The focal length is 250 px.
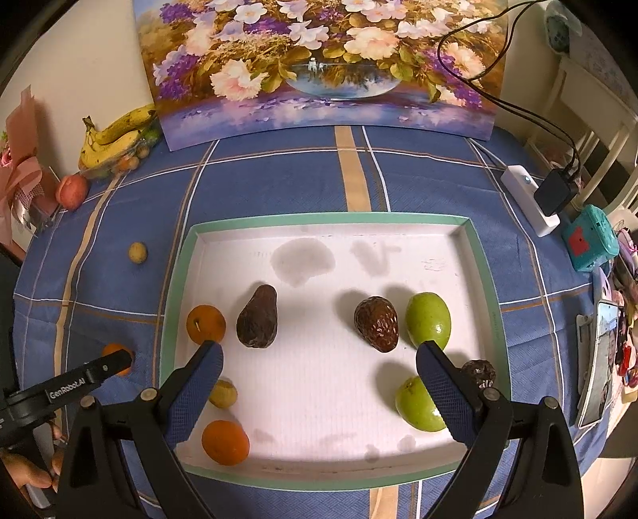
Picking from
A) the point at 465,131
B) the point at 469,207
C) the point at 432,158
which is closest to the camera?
the point at 469,207

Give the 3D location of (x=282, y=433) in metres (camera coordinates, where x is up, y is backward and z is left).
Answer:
(-0.128, -0.166, 0.028)

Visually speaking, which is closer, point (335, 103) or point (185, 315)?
point (185, 315)

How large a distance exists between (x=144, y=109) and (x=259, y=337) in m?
0.425

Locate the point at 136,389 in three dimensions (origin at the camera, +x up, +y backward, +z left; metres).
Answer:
(-0.118, -0.180, 0.187)

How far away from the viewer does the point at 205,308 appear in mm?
188

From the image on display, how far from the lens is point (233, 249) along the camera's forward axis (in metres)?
0.240

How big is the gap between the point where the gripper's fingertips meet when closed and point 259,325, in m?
0.064

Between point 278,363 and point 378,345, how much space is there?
0.270 feet

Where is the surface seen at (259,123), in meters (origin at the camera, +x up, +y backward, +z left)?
(0.235, -0.322, 0.090)

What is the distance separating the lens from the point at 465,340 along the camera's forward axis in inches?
7.48

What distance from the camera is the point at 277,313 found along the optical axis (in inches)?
7.90

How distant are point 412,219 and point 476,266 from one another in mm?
82

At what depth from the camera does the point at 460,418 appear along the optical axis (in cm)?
6.3

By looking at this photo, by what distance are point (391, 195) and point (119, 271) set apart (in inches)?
13.67

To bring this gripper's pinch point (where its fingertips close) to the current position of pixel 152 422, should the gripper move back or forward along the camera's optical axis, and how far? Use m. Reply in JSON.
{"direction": "back", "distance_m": 0.079}

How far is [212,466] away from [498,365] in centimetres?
26.6

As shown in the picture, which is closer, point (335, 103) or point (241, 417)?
point (241, 417)

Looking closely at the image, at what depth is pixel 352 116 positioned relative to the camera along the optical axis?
0.318 m

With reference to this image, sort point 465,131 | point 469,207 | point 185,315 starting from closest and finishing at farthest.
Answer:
1. point 185,315
2. point 469,207
3. point 465,131

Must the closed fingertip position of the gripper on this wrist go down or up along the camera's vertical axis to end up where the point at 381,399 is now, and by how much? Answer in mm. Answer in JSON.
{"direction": "down", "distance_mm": 65}

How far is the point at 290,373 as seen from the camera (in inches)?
7.39

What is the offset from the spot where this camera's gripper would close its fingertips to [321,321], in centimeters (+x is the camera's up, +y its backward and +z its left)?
(-0.4, -7.7, -0.2)

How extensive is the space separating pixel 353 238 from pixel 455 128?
0.997 ft

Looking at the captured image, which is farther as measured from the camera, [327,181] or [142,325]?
[327,181]

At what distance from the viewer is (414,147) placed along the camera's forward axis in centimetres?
30.3

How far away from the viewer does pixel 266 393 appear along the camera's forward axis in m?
0.181
